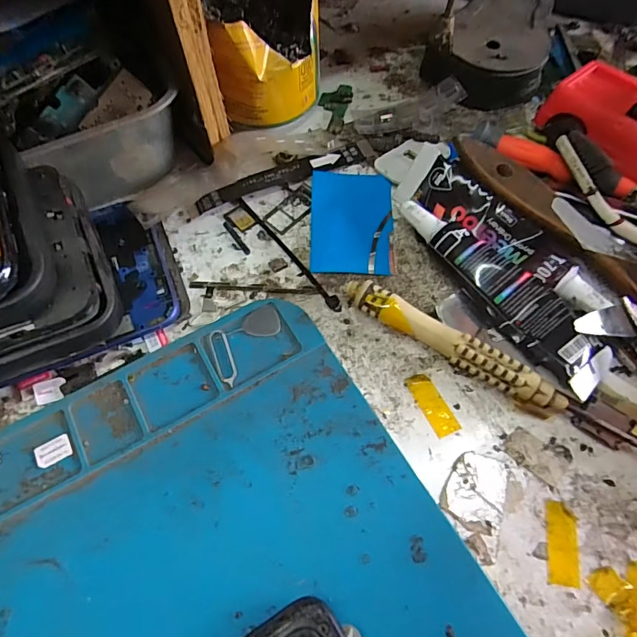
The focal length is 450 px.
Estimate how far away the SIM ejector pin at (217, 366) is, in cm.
18.5
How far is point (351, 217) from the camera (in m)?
0.215
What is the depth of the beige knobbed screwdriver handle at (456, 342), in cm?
18.1
